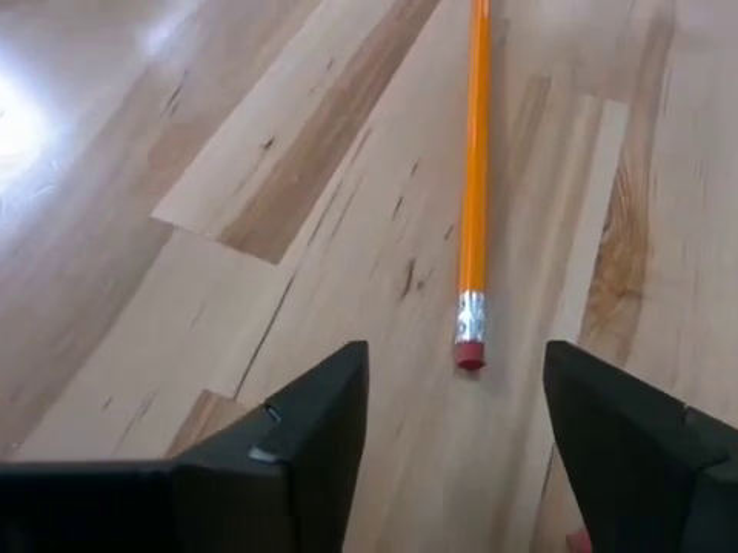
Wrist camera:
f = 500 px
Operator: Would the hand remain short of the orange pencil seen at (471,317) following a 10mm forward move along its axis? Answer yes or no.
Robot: yes
